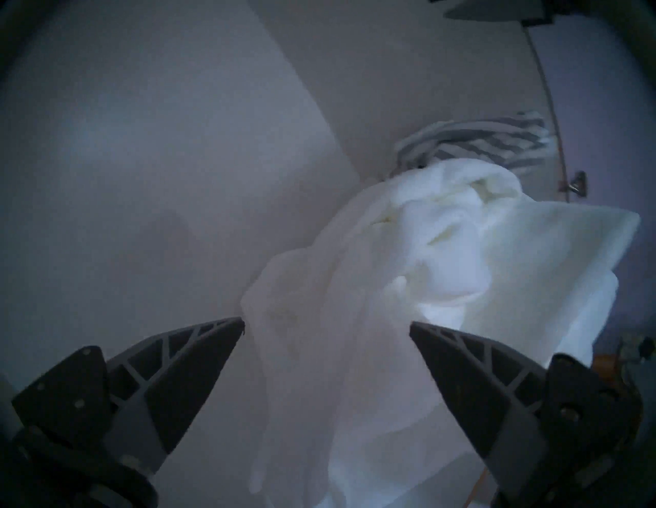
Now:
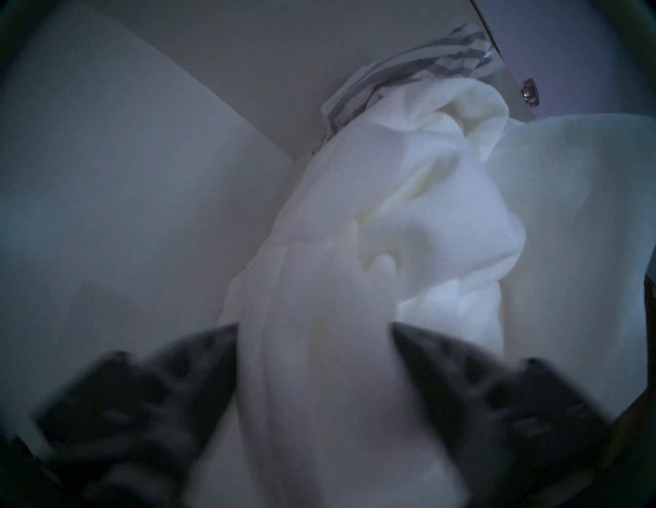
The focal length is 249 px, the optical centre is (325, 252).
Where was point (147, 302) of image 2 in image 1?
[208, 243]
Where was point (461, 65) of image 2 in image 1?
[516, 143]
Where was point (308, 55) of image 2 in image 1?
[399, 99]
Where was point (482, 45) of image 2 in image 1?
[539, 131]
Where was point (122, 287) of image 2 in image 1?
[195, 224]
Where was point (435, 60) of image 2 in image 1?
[493, 133]
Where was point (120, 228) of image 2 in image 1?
[210, 181]
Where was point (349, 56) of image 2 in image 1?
[432, 109]
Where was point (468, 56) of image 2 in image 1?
[524, 137]
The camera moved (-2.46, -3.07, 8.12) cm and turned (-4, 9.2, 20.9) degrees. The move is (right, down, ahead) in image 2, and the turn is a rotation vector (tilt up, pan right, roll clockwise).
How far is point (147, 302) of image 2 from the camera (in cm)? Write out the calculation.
In image 1: (208, 243)
Lens distortion: too large to triangulate
Depth ≈ 37.1 cm
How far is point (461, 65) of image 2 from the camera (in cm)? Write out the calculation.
In image 1: (516, 143)
Lens distortion: too large to triangulate
Depth ≈ 29.0 cm
